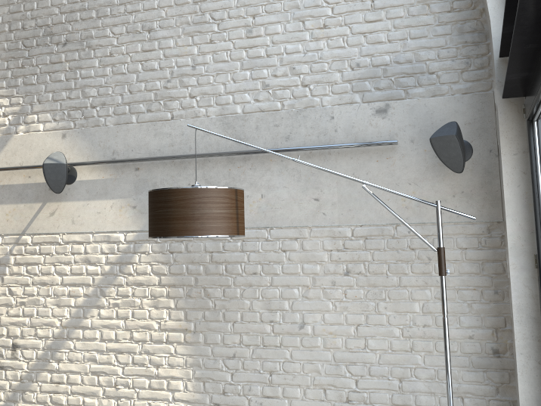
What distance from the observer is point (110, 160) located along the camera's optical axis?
4.80m

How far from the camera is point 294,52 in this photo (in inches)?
177

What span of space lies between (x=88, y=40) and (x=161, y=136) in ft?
3.29

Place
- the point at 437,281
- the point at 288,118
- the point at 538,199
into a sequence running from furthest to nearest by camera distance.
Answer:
the point at 288,118
the point at 437,281
the point at 538,199

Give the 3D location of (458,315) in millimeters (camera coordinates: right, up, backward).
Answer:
(1114, -665, -4137)

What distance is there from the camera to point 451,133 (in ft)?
12.7

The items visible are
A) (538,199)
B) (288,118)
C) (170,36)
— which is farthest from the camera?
(170,36)

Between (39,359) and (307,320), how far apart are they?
2.07m

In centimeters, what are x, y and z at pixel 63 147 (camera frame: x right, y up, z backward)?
(-157, 42, -499)

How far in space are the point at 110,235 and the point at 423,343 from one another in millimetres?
2263

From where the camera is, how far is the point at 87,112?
4944 mm

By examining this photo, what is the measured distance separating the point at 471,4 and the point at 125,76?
2450mm

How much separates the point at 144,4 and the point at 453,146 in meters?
2.48

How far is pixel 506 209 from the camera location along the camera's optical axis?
12.3 feet

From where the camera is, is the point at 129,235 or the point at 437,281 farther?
the point at 129,235

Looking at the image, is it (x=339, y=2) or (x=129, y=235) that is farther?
(x=129, y=235)

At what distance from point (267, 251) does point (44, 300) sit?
1.79 m

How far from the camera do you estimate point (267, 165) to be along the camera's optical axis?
178 inches

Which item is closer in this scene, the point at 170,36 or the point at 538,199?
the point at 538,199

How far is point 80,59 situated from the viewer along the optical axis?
499 centimetres

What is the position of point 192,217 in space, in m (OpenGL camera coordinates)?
(-0.42, -0.08, -3.59)

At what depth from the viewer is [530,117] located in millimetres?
3510

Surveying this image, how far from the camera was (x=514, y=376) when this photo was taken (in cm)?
404
